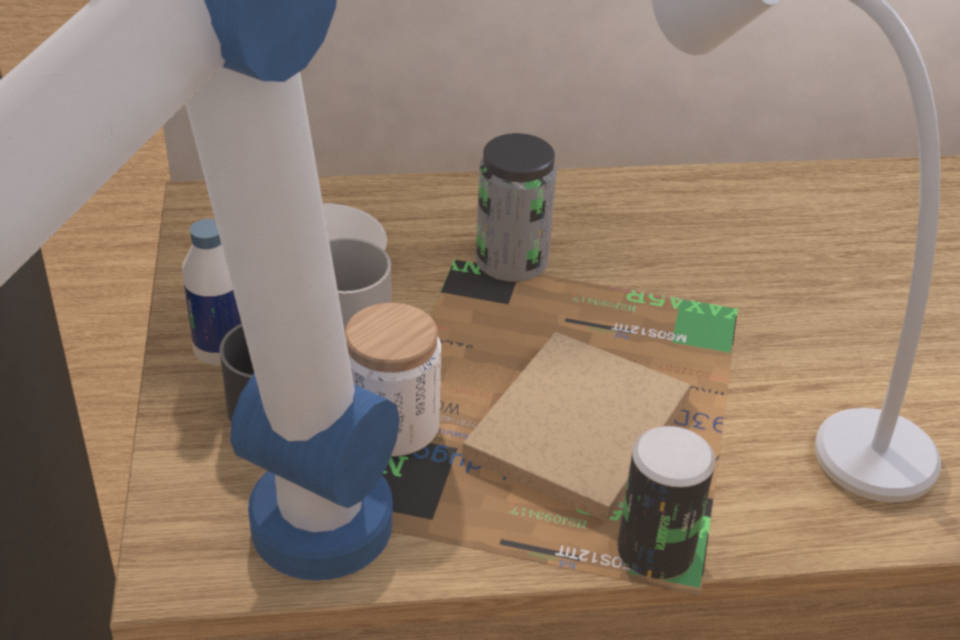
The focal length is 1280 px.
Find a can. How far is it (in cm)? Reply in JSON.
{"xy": [665, 502], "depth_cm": 100.4}
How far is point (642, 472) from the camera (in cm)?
100.1
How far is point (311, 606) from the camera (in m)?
1.03
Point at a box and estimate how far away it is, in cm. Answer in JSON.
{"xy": [575, 423], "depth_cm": 118.0}
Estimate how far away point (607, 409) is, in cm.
119.6
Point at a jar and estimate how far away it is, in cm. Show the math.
Position in the image: (399, 367)
Endpoints: (386, 303), (412, 452)
Apparent size = √((412 − 386)² + (452 − 303)²) = 151 px
Actual size ≈ 13.7 cm
Depth = focal length × actual size ÷ apparent size = 1280 × 13.7 ÷ 151 = 116.1 cm
